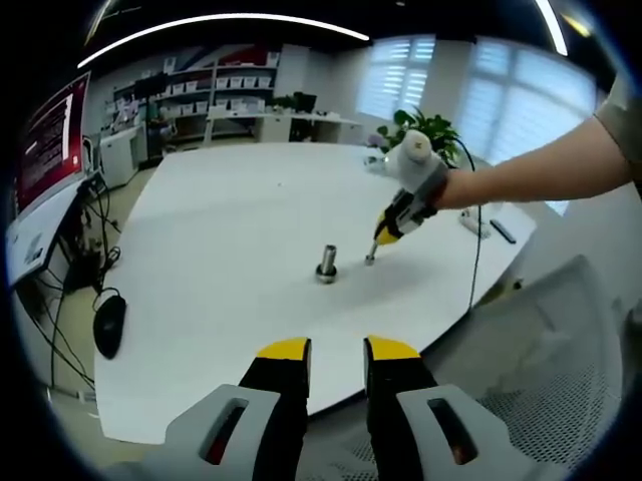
closer to camera (the power strip at <471, 222> vs the potted plant at <429, 128>): the power strip
camera depth of the dark remote at <503, 232>: 708 mm
the metal threaded stud at <327, 263> depth: 340 mm
depth of pixel <354, 264>: 411 mm
the white table at <231, 220> distance to camera: 445 mm
measured depth of pixel <179, 190>: 514 mm
depth at pixel <230, 373>: 206 mm
pixel <218, 124> to pixel <456, 354> depth separation: 3597 mm
